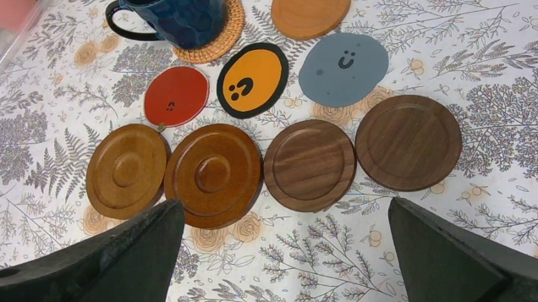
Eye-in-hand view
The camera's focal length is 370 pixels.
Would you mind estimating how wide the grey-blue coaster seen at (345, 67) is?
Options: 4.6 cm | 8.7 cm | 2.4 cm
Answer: 8.7 cm
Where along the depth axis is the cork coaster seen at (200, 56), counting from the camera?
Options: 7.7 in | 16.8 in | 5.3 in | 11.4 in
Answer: 16.8 in
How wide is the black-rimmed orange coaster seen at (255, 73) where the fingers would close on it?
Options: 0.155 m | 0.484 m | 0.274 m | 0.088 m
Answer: 0.088 m
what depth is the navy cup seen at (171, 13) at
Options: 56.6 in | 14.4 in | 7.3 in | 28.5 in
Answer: 14.4 in
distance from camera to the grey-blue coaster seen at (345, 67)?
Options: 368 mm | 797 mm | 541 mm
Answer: 368 mm
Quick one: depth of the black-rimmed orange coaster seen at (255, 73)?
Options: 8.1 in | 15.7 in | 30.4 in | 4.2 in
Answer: 15.7 in
